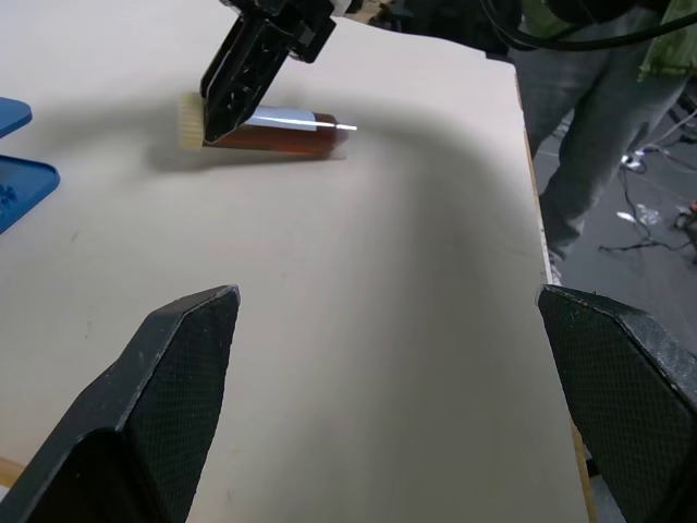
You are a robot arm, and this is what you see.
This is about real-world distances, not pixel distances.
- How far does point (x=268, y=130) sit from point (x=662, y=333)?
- roughly 24.3 cm
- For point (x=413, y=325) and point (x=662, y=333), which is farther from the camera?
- point (x=413, y=325)
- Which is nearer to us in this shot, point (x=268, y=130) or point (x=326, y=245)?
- point (x=326, y=245)
